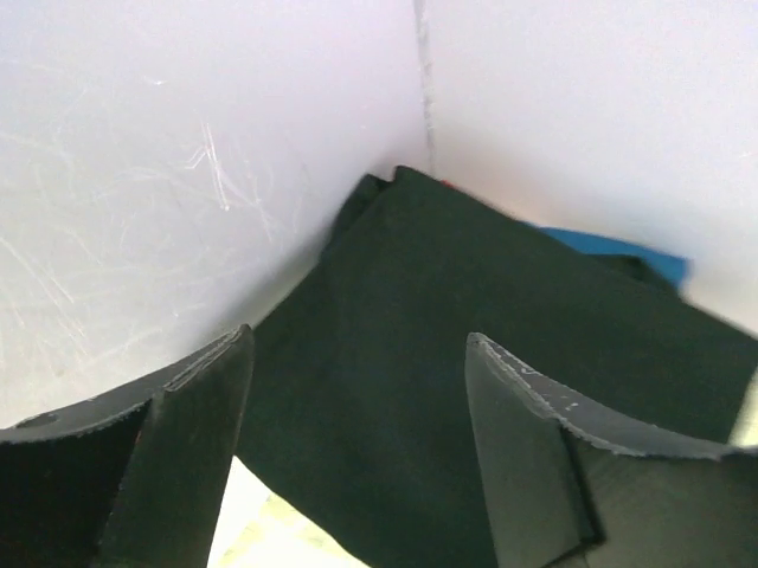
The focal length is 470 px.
Q1. how far do the fingers have to go forward to get to the black t-shirt located at <450, 343>
I need it in centimeters.
A1. 7.3

Q2. Looking at the gripper, is the black t-shirt located at <450, 343> off to its left or its right?
A2. right

